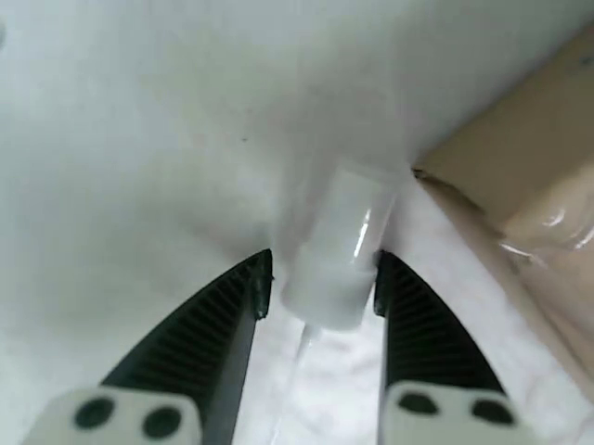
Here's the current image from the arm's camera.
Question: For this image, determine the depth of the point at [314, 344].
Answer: Roughly 14.5 cm from the viewpoint.

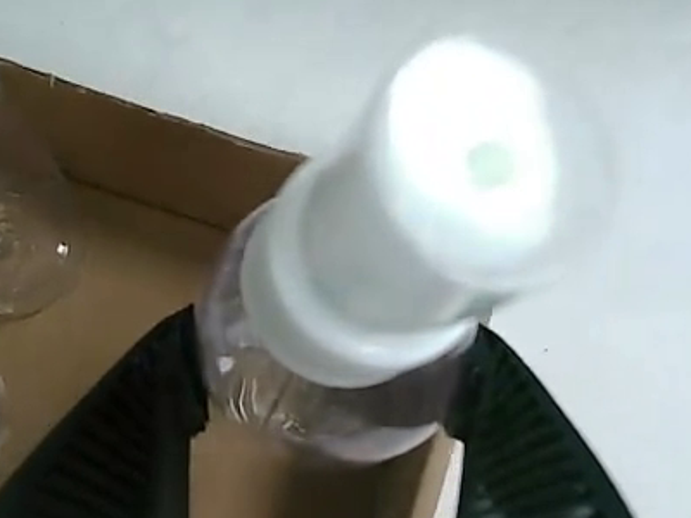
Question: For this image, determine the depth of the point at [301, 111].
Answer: Roughly 25.7 cm from the viewpoint.

